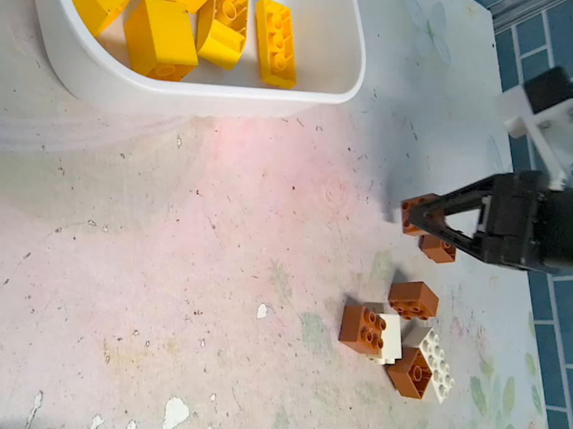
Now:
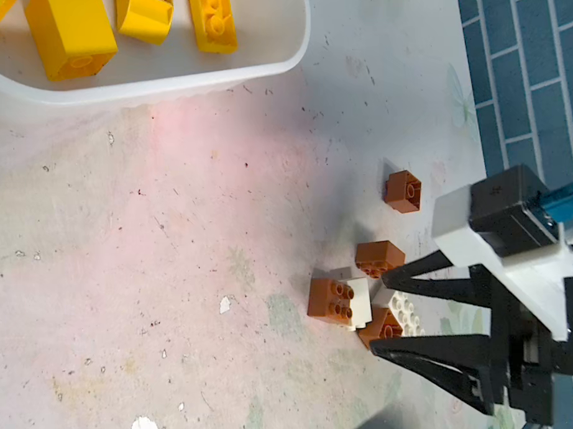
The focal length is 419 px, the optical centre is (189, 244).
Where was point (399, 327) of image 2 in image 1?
[429, 371]
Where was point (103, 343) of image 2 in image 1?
[150, 319]
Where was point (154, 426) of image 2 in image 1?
[186, 410]
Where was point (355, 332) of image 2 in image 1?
[384, 367]
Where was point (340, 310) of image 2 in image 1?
[371, 338]
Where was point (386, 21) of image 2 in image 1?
[431, 86]
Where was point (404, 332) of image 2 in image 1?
[433, 377]
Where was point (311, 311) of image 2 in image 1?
[342, 336]
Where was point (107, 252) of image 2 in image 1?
[163, 238]
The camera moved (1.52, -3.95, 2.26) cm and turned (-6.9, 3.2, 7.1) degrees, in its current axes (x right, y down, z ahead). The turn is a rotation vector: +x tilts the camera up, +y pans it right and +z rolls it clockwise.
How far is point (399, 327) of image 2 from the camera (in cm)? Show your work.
Match in image 1: (429, 371)
Lens distortion: small, but non-square pixels can throw off triangulation
Depth ≈ 40.6 cm
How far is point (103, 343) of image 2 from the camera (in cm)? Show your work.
Match in image 1: (150, 319)
Lens distortion: small, but non-square pixels can throw off triangulation
Depth ≈ 25.4 cm
